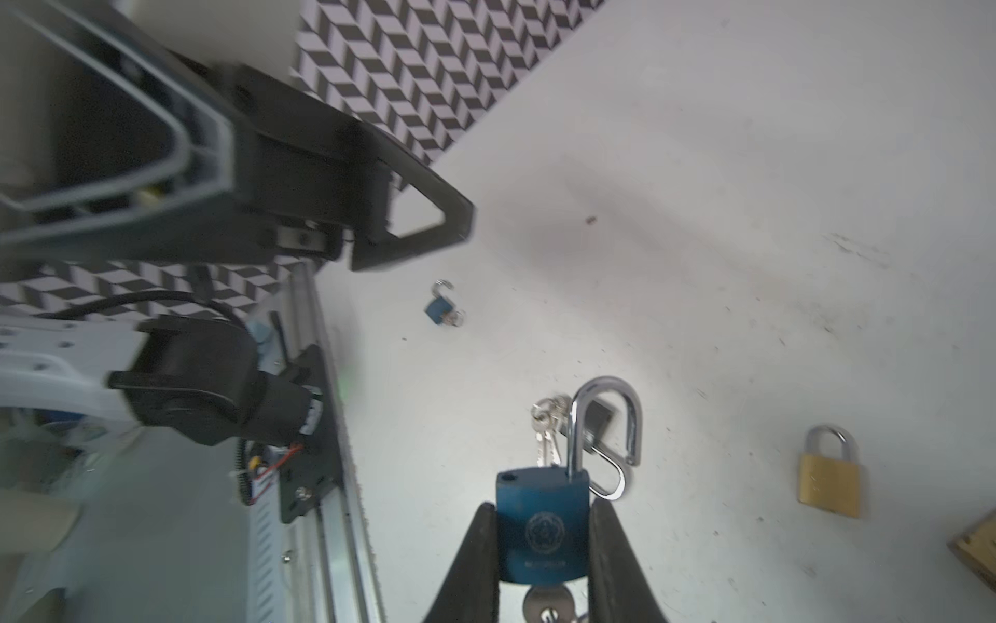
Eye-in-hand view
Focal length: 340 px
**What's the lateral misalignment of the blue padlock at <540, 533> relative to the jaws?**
Right by 0.2 centimetres

